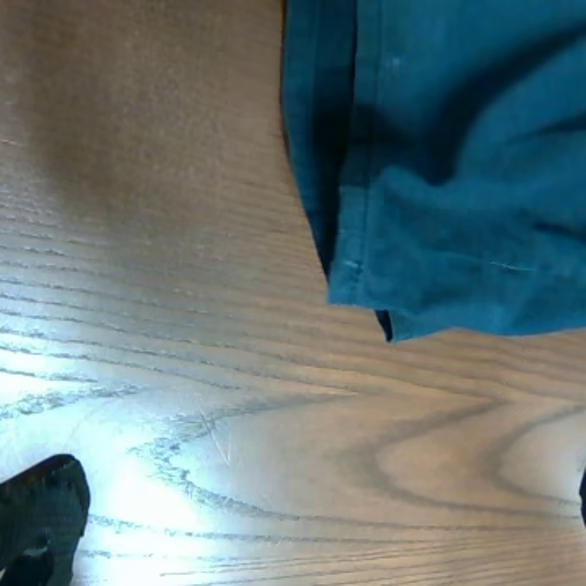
I need to point straight at the cloth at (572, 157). How much left/right, how much up/down in cm? Round it.
Answer:
Right: 13 centimeters / up: 1 centimeter.
What is the remaining forward travel for the fingers to reach the cloth in cm? Round it.
Answer:
Approx. 23 centimeters.
